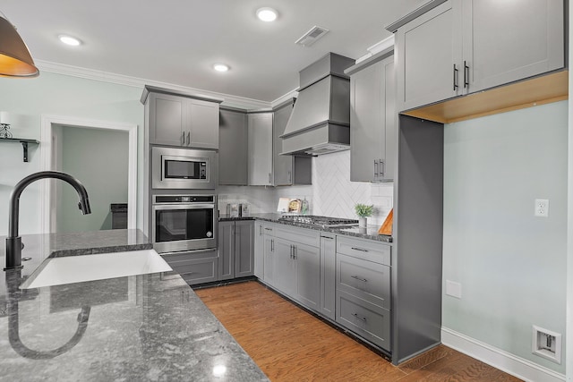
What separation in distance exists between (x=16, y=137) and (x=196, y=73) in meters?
2.08

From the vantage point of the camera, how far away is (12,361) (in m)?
0.53

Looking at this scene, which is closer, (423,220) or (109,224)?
(423,220)

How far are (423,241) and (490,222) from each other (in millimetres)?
463

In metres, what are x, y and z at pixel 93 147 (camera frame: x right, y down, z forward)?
(-3.49, -0.79, 5.71)

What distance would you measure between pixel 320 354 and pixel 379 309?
1.84 ft

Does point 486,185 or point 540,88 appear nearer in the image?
point 540,88

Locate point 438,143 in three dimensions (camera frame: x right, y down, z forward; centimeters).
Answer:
(122, -38, 253)

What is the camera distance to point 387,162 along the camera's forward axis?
8.45 feet

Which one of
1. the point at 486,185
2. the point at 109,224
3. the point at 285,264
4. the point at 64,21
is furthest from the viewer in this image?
the point at 109,224

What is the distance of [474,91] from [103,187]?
6017mm

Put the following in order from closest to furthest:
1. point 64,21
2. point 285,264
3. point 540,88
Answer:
point 540,88, point 64,21, point 285,264

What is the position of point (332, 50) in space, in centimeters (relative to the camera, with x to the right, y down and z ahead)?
(47, -144, 323)

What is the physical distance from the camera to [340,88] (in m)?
3.22

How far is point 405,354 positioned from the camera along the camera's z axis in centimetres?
229

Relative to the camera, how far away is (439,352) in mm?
2432

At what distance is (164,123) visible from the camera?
377 cm

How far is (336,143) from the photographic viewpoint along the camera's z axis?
3082mm

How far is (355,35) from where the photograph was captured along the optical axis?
2.92m

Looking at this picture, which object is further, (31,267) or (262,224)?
(262,224)

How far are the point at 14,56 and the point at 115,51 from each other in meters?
2.43

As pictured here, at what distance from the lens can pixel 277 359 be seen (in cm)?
232

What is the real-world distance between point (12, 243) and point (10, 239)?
2 centimetres
